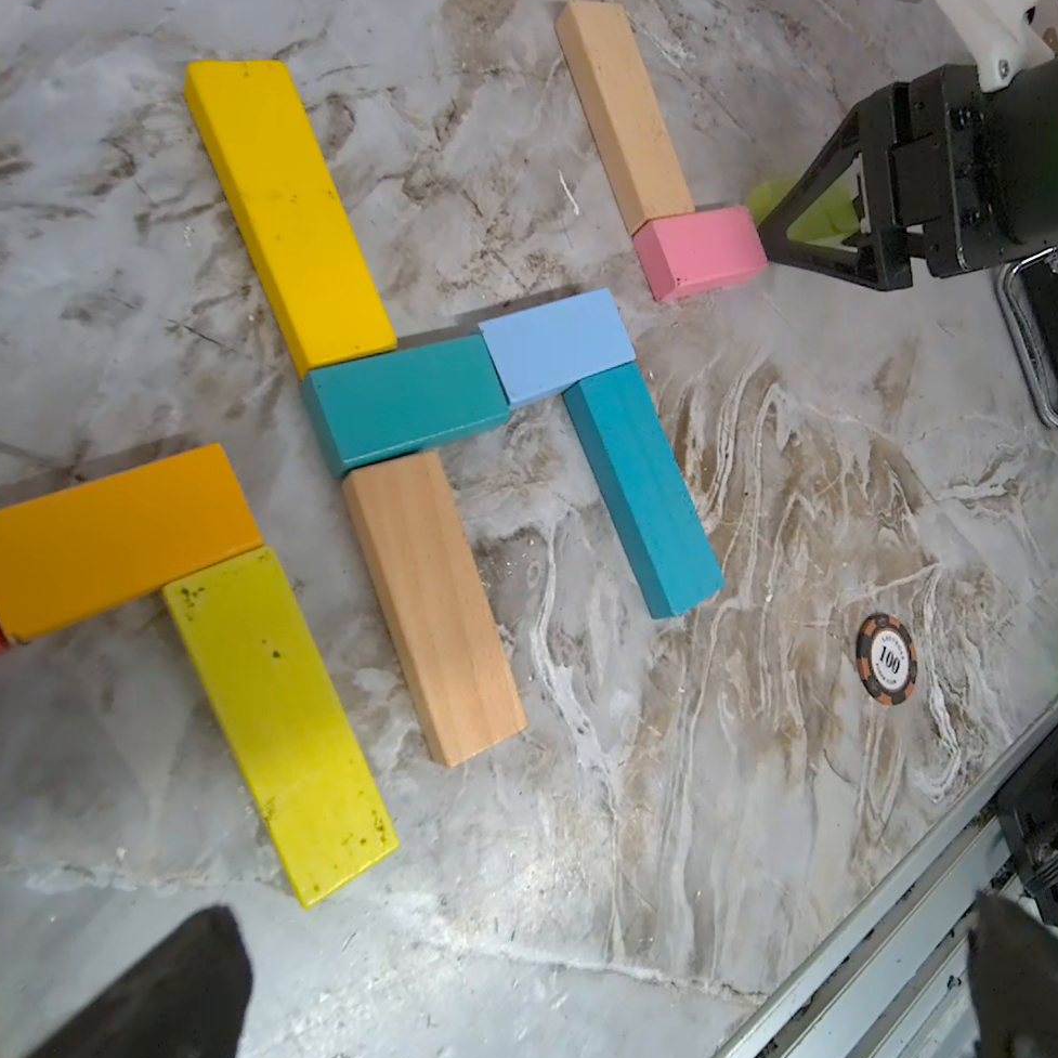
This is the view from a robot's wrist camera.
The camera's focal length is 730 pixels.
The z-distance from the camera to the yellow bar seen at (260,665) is 20 cm.
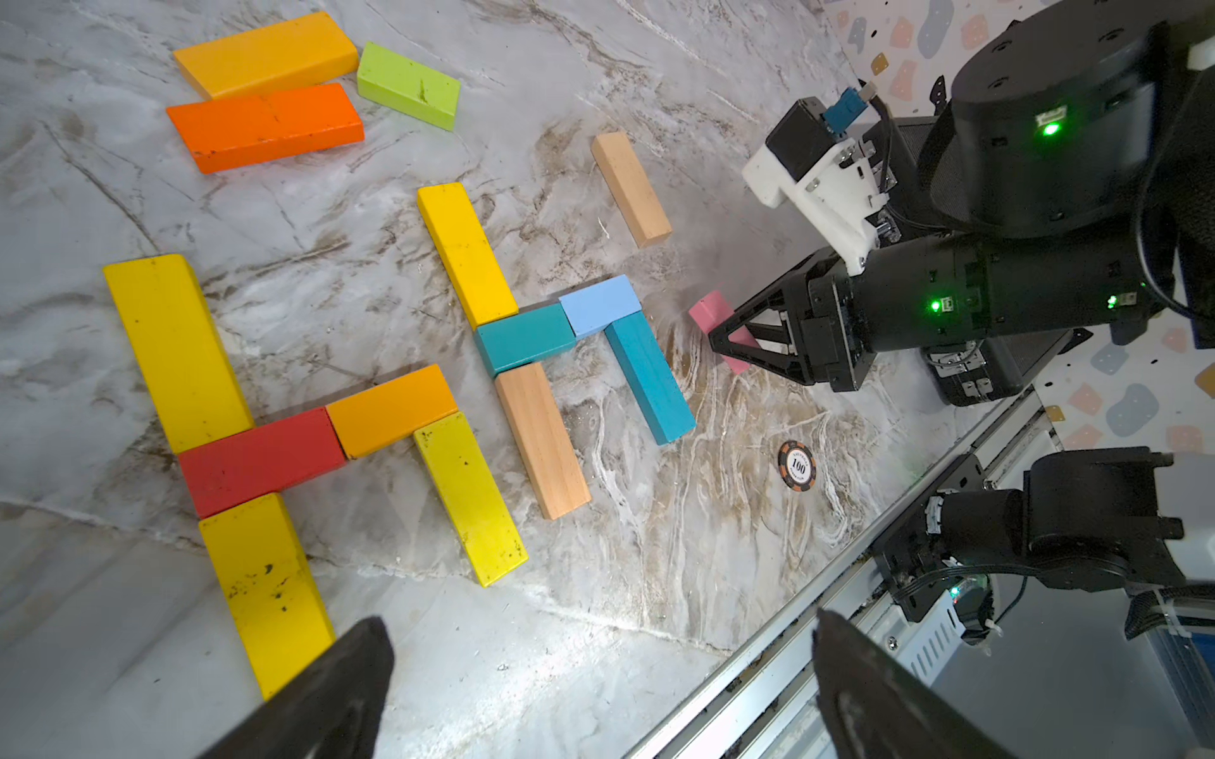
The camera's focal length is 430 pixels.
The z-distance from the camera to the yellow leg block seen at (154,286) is 20 cm.
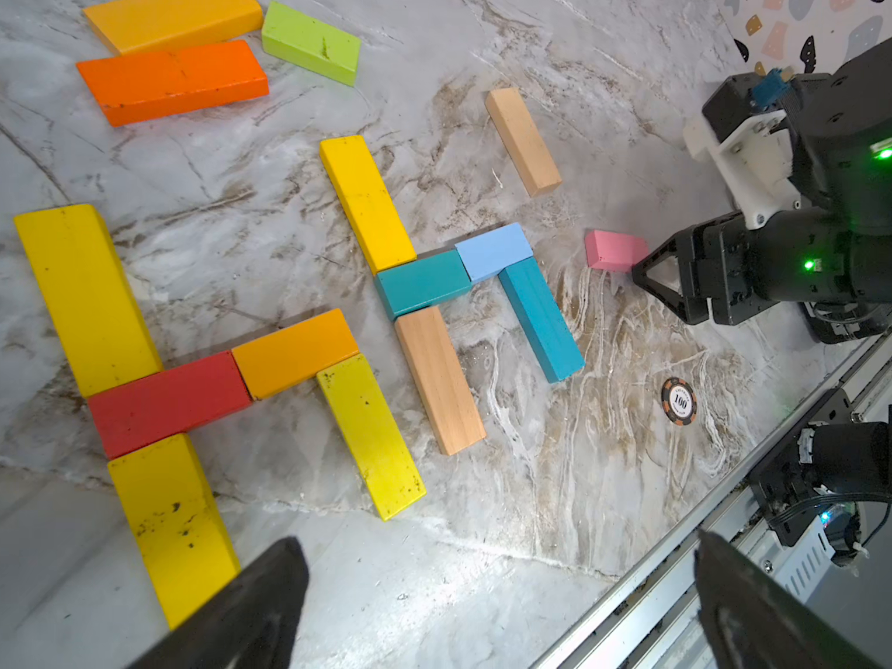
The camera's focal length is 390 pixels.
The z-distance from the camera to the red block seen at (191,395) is 20 cm.
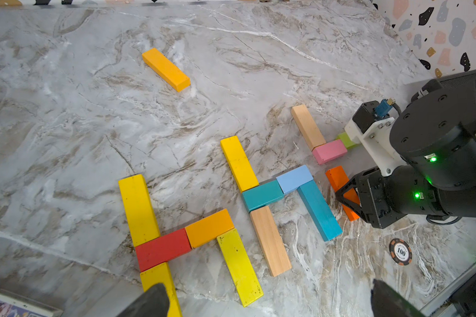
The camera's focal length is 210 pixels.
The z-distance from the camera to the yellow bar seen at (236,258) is 27 cm.
